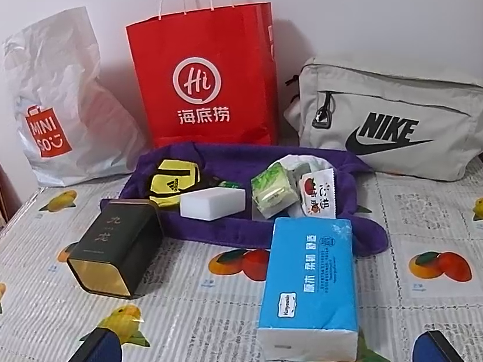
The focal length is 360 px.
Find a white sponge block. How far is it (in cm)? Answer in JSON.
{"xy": [212, 203], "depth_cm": 43.4}
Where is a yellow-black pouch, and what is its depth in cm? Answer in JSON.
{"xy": [171, 181], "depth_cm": 54.3}
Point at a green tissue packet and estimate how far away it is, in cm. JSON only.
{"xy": [272, 189], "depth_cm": 49.0}
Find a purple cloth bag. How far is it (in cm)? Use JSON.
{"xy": [236, 231], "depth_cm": 45.4}
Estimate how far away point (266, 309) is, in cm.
31.6
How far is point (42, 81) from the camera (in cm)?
47.7
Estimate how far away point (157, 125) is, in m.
0.624
